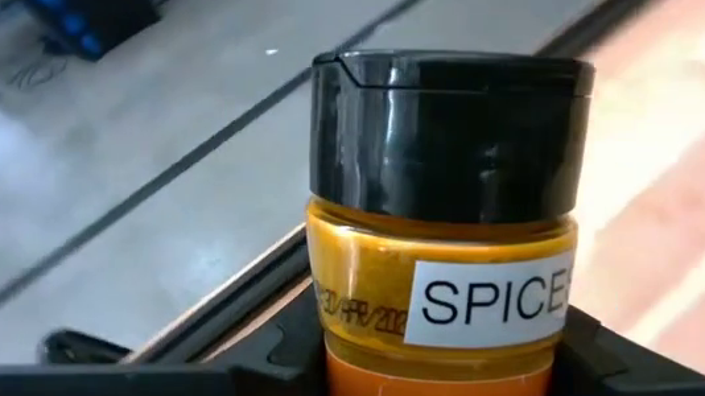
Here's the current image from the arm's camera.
### How far is the orange spice bottle at pixel <448, 289> from where the picture was taken, in cm?
5.6

### Depth of the label at pixel <441, 395> from the viewer, in cm?
5.8

### The spot at <299, 267> is further than the black cap at pixel <448, 130> by how much, in cm?
23.9

### I want to know how far the spot at <94, 355> is from the camera. (in cm)
29.4

